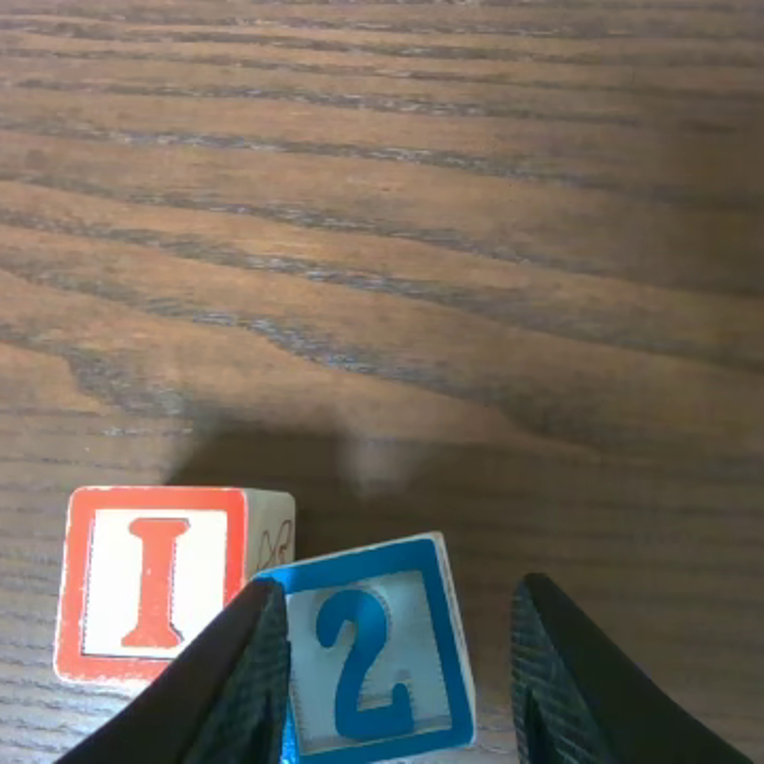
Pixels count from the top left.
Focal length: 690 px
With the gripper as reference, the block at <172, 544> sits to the left.
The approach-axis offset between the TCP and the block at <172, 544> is 14 millimeters.
